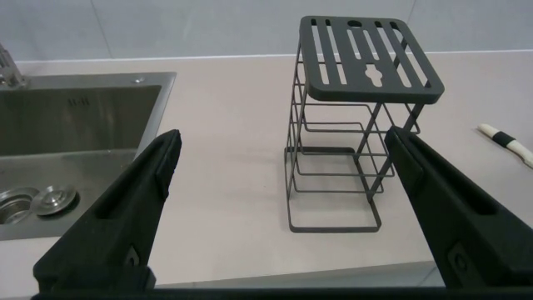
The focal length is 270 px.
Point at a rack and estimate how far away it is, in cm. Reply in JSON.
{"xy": [365, 79], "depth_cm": 22.4}
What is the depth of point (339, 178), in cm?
40.4
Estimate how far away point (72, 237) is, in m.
0.07
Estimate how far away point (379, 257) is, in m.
0.32
